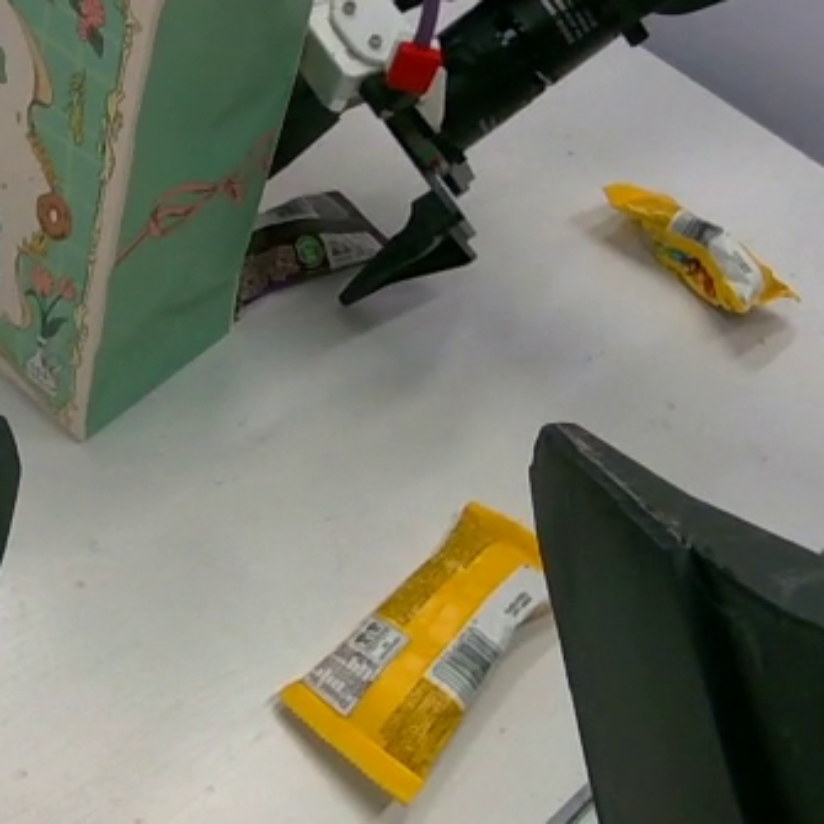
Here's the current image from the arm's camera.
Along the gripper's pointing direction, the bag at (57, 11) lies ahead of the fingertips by 21 centimetres.
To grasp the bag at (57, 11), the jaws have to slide left.
